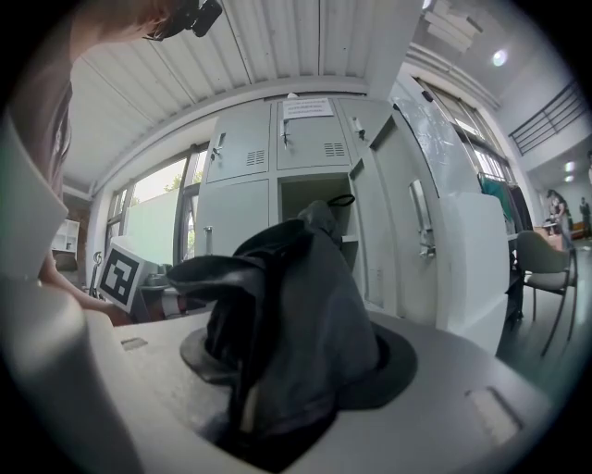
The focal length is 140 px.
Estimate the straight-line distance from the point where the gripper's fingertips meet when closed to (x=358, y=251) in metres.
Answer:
0.42

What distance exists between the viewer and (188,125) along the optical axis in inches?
43.87

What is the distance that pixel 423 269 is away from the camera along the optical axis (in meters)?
0.18

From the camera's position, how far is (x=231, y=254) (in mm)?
423

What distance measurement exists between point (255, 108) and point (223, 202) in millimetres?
505

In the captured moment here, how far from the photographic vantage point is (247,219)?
1.435 feet

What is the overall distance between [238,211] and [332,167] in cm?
35.3

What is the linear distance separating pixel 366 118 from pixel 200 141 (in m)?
1.92

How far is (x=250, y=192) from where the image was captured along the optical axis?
0.45m

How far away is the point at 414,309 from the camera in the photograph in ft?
0.64

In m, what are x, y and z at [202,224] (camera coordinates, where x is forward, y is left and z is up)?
(0.449, 0.343, 0.043)

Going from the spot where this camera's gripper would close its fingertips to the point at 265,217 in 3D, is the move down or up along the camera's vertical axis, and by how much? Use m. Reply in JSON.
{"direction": "up", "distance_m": 0.114}

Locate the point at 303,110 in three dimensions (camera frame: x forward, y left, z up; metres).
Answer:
(0.492, -0.031, 0.553)

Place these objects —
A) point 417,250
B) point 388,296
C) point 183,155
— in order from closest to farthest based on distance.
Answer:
1. point 417,250
2. point 388,296
3. point 183,155

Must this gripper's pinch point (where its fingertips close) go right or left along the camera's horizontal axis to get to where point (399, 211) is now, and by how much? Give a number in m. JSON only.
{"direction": "right", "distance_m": 0.213}

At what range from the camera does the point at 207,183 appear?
47.5 cm

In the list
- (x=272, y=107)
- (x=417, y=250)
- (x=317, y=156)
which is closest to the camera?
(x=417, y=250)

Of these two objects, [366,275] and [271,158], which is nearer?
[366,275]

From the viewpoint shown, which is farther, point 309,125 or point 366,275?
point 309,125

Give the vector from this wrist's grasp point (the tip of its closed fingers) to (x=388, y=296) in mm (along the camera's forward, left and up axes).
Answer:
(160, -212, -83)

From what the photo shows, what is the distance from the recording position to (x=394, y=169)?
0.24 meters

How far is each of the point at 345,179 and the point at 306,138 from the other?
21.7 centimetres

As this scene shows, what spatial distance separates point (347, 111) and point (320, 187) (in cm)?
39.2

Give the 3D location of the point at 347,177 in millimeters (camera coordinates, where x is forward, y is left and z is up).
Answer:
(451, -176, 206)

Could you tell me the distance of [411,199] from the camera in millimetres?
207

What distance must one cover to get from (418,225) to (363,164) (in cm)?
24.4

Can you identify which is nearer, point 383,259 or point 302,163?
point 383,259
